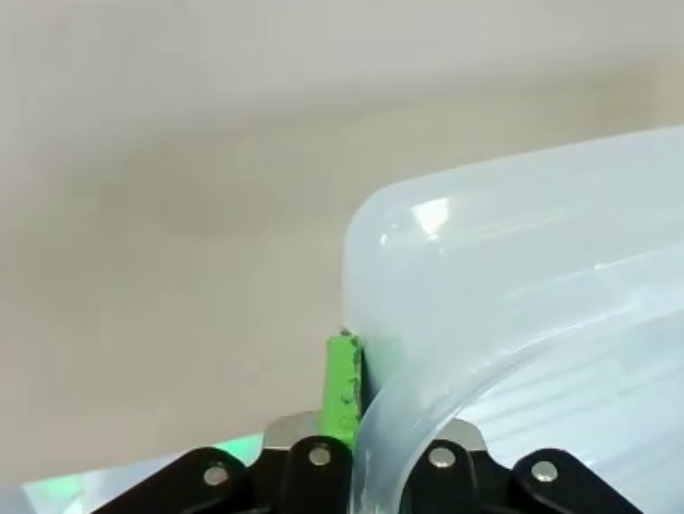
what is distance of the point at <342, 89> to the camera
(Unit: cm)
34.6 centimetres.
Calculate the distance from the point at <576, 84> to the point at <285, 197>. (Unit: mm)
192 millimetres.
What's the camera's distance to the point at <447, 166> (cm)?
37.8 centimetres.
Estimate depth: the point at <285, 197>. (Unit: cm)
36.1 centimetres.
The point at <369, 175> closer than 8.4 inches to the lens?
No.
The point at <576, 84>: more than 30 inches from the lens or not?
No.
